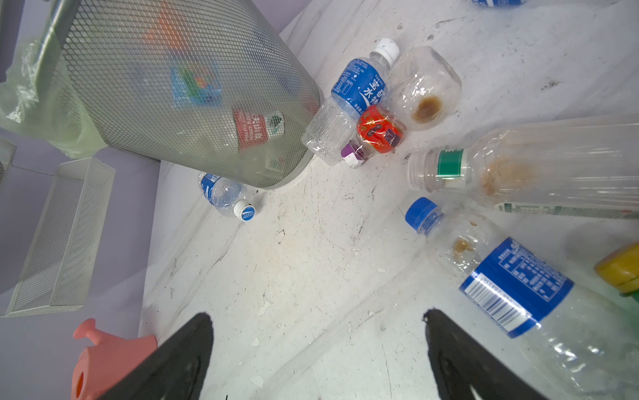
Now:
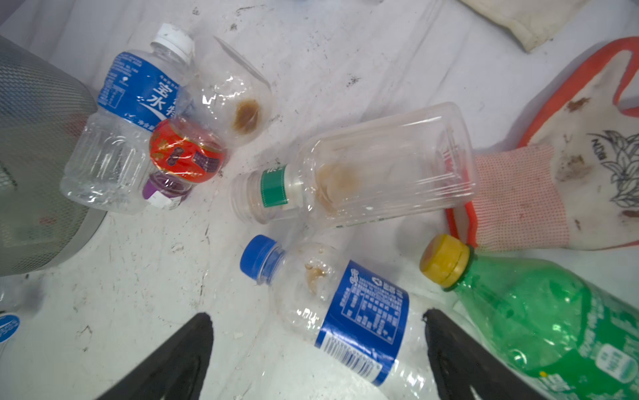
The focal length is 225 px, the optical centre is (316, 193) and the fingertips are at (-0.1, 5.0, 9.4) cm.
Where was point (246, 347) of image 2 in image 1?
[386, 281]
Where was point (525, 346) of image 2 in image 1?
out of view
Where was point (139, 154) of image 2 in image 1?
[348, 126]
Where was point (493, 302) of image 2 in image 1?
out of view
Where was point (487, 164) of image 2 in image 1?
out of view
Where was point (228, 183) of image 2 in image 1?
[398, 158]
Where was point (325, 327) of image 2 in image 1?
[477, 273]
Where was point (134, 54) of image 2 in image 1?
[363, 60]
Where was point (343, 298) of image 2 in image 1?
[502, 254]
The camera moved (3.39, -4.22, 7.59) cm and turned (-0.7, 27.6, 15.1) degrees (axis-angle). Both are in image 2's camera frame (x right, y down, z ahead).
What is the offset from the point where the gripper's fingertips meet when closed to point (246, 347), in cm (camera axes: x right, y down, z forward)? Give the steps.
Same point in image 1: (386, 281)
Lens distortion: small
With the camera's turn undone = (386, 281) rotated by (0.7, -27.6, -15.1) degrees = (295, 267)
Shift in y = 267 − 347 = -80 px
Pixels from centre = 267 − 193 = 74 px
Depth = (focal length × move down − pixels from centre × move ahead) ÷ shift = (225 × (-4.22) − 74 × 7.59) ÷ (-80) = (-949.5 − 561.66) ÷ (-80) = -1511.16 ÷ (-80) = 18.9 cm
Right of the camera ≈ -5.8 cm
Down from the camera ≈ 12.1 cm
Offset = (right, down, depth) − fingertips = (-5.8, 12.1, 18.9) − (-0.1, 5.0, 9.4) = (-5.7, 7.1, 9.5) cm
Between the fingers? no
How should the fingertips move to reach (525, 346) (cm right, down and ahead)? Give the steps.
Same point in image 1: out of view, so can't triangulate
Depth by eye ≈ 11.8 cm
Right of the camera ≈ 11.0 cm
Down from the camera ≈ 7.5 cm
Offset = (right, down, depth) − fingertips = (11.0, 7.5, 11.8) − (-0.1, 5.0, 9.4) = (11.1, 2.5, 2.4) cm
Between the fingers? no
